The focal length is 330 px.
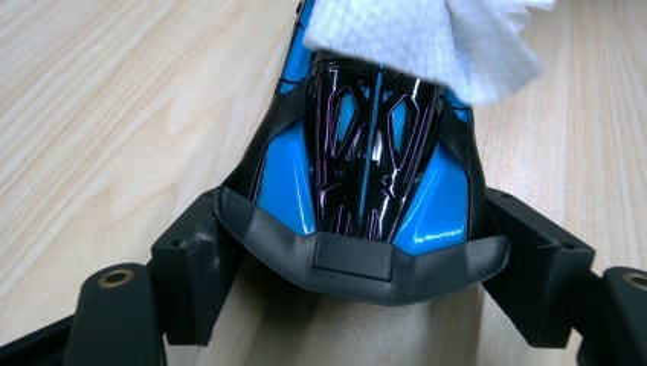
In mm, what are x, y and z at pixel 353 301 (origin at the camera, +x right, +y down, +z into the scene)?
(9, 35, 98)

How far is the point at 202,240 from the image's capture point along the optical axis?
2.63 inches

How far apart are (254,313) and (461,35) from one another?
0.321 ft

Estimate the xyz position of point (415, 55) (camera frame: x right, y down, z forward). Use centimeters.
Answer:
(2.4, -3.2, 8.4)

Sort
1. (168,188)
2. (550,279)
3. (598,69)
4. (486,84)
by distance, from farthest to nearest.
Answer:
1. (598,69)
2. (168,188)
3. (486,84)
4. (550,279)

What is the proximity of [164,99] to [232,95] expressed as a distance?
0.092 ft

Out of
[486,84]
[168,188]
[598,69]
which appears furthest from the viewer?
[598,69]

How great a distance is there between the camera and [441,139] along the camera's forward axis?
3.15 inches

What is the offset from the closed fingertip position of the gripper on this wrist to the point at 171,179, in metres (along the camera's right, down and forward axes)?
(-0.064, -0.008, 0.005)

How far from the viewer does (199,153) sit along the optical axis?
12.2 centimetres

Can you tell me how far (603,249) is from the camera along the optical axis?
10.5cm

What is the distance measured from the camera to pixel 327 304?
0.098m

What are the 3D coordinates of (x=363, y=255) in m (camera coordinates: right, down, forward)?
(0.008, 0.015, 0.066)

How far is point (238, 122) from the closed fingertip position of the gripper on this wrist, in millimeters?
55

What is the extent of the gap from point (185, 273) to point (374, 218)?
40 millimetres

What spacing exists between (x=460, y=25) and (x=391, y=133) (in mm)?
39

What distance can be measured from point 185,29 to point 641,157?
0.194 metres

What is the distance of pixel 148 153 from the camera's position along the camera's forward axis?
0.401ft

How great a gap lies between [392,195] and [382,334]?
0.045 metres

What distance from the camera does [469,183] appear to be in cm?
7.6

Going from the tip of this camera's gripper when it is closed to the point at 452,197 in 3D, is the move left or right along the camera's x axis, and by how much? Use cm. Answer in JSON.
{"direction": "right", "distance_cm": 1.9}

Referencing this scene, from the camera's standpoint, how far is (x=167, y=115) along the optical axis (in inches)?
5.12

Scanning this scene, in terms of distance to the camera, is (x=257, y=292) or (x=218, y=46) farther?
(x=218, y=46)

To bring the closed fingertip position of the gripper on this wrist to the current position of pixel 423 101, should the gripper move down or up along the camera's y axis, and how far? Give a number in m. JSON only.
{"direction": "up", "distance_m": 0.027}

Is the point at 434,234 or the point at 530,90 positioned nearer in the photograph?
the point at 434,234

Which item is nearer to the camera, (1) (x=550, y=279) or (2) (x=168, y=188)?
(1) (x=550, y=279)

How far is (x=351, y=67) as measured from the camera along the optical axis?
0.084 meters
